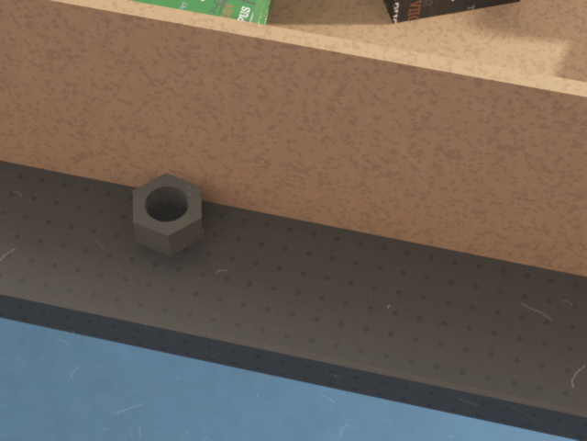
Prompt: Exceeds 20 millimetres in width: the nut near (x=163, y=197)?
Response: Yes.

